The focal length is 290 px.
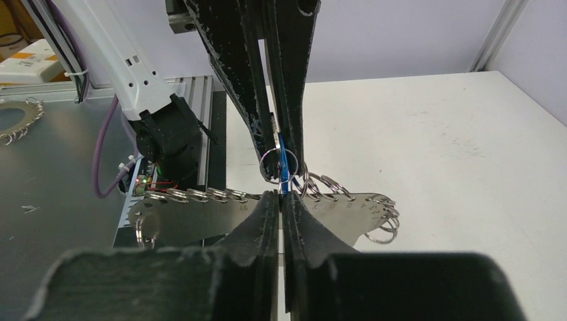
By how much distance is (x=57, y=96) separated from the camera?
26.51 inches

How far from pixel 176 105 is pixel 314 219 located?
1.247ft

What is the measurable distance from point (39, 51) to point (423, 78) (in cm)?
137.7

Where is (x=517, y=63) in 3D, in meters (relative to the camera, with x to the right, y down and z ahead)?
(0.568, -0.242, 0.693)

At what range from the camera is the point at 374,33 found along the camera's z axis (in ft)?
2.271

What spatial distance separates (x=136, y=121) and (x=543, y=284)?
1.953 feet

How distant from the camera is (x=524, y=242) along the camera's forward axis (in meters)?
0.423

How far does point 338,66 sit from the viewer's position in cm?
74.8

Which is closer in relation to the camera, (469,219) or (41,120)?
(469,219)

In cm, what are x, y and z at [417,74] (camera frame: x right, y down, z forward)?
(36.9, -24.4, 79.2)

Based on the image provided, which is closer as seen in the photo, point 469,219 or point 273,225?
point 273,225

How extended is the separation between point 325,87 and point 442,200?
0.367 m

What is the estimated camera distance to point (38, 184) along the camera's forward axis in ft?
1.644

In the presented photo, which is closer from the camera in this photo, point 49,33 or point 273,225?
point 273,225

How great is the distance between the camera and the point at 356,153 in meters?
0.549

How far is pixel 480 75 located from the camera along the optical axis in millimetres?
738

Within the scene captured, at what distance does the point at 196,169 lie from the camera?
511 mm
